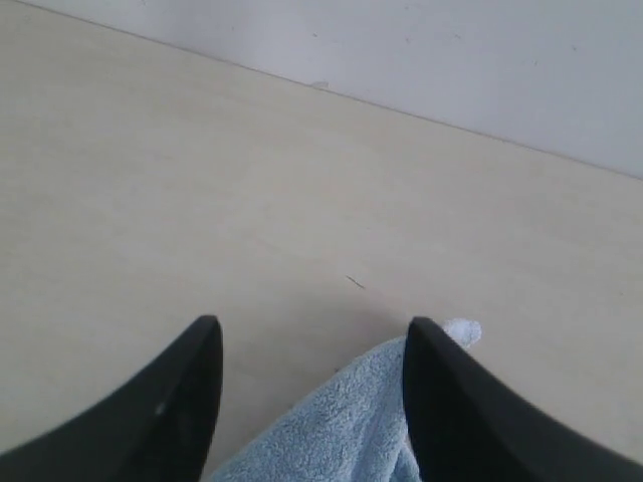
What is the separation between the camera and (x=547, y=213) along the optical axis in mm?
508

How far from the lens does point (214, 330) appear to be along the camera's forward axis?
0.347 ft

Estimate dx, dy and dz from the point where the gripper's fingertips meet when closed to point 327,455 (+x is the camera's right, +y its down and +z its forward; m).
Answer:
(0.005, 0.130, 0.222)

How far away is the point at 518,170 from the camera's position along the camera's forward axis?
54.2cm

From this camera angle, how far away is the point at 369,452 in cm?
34.6

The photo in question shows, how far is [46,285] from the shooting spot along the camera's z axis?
41.2cm

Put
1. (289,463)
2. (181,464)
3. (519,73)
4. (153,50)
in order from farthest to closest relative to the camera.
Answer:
(153,50) > (519,73) > (289,463) > (181,464)

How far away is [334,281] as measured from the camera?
1.432 ft

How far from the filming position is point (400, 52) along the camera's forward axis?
521 mm

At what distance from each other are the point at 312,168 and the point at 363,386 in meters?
0.235

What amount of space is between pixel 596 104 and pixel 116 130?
0.490m

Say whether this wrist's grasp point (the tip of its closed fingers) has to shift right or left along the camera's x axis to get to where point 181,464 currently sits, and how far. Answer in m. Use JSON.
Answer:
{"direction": "left", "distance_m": 0.022}

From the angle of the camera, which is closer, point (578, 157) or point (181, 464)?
point (181, 464)

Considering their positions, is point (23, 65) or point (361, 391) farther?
point (23, 65)

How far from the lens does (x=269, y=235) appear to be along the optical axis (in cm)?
46.1

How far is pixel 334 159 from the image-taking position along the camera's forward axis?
20.77 inches

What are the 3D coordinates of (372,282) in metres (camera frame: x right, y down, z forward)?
(0.046, 0.055, 0.440)

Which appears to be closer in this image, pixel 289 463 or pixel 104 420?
pixel 104 420

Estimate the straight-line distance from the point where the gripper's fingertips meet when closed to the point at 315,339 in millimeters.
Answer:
290

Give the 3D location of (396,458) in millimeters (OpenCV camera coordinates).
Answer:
(53, 165, 346)

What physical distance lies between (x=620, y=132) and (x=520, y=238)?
15.6 cm

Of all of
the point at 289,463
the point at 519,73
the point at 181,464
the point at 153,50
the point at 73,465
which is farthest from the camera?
the point at 153,50

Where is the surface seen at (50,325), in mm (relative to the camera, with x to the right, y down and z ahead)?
(-210, 82, 390)

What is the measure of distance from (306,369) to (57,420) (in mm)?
179

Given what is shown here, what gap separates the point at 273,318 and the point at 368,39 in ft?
1.005

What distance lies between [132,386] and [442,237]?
420 millimetres

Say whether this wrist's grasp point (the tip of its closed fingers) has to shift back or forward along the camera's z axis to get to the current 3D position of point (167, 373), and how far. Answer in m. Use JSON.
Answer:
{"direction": "back", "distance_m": 0.033}
